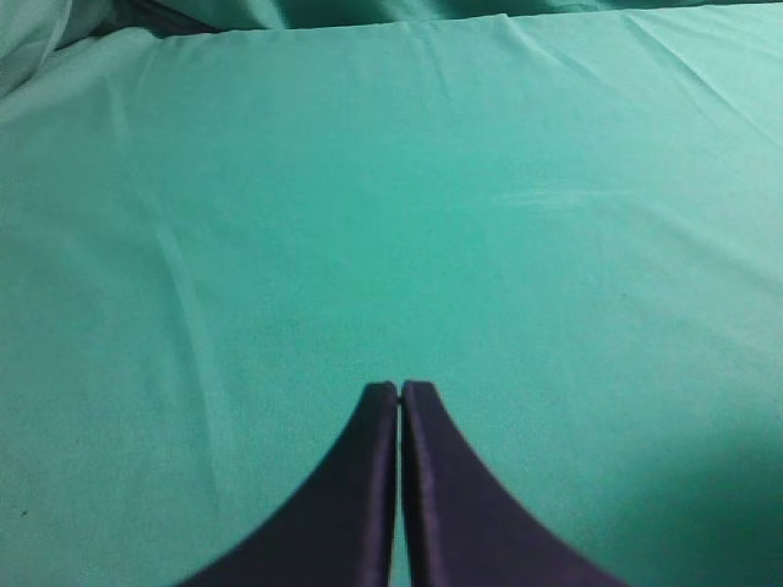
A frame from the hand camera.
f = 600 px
Q1. How much more must the gripper move forward for its fingers to be level with the green cloth at (367, 208)?
A1. about 27.4 centimeters

Q2. lateral offset of the green cloth at (367, 208) from the gripper fingers?
A2. left by 1.9 centimeters

